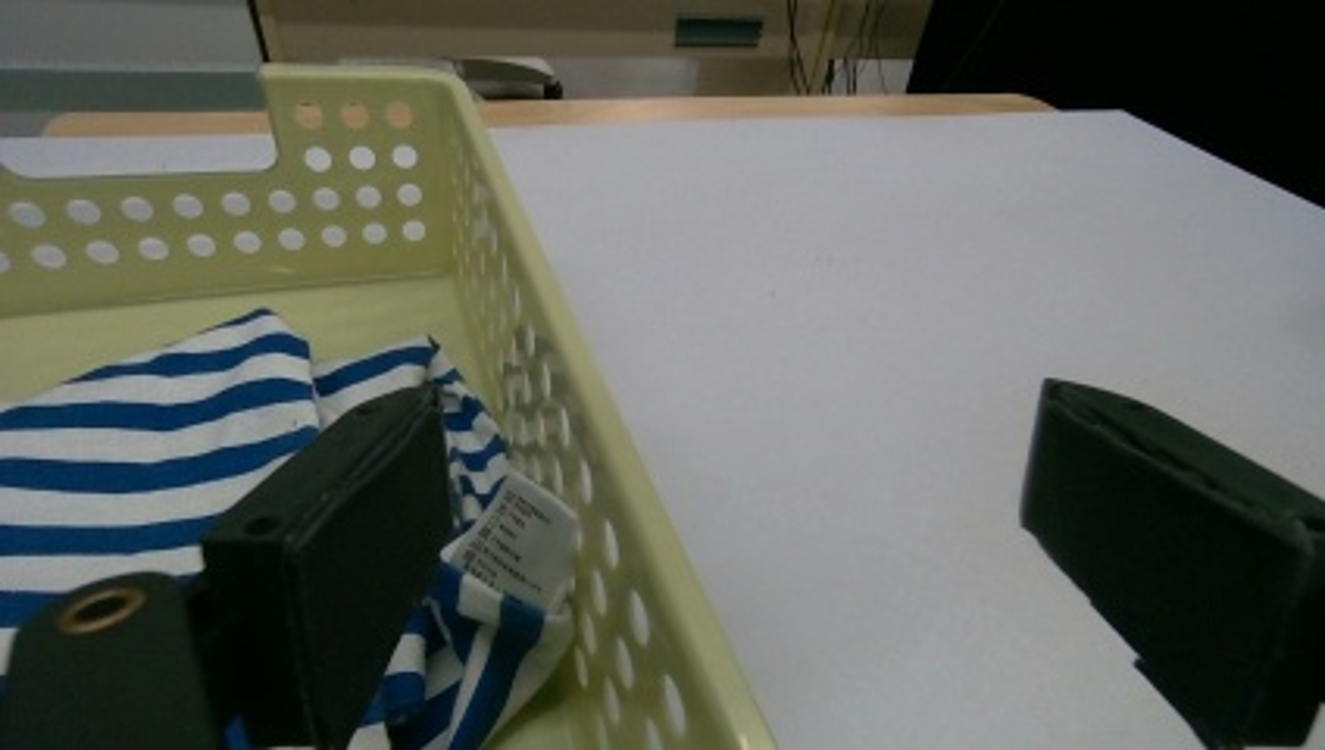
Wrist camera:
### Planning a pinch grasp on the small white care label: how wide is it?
roughly 0.024m

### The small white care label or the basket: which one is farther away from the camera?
the basket

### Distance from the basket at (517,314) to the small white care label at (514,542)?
roughly 0.060m

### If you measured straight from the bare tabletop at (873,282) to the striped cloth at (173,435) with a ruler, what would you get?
roughly 0.287m

